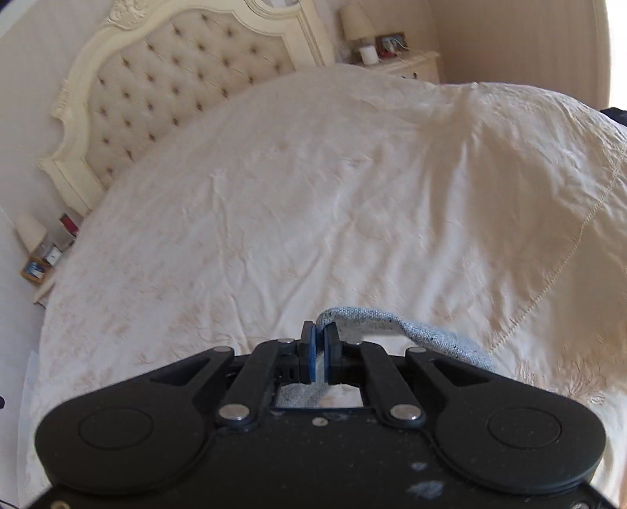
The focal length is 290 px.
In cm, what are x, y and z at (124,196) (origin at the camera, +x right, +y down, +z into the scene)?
(-87.6, -29.4, 107.3)

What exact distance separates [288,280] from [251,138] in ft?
2.303

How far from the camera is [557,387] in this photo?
23.8cm

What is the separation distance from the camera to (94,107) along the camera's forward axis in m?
1.052

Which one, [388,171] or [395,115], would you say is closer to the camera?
[388,171]

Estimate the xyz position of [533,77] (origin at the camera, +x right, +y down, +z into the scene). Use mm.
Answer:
(1294, -1131, 1169)

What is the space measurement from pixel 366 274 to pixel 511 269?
220 mm

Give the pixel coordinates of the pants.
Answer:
[392, 325]

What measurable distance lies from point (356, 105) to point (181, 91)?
3.497 ft

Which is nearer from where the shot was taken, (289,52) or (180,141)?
(180,141)

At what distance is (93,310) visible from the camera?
0.625 m

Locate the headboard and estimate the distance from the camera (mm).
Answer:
(176, 78), 1215 mm

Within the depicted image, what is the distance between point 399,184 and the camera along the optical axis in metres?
0.545

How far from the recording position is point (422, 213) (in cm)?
48.0

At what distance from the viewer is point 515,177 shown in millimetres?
394

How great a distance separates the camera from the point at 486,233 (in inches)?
15.85

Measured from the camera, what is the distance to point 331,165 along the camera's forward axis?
2.213 feet

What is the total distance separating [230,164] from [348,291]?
26.56 inches
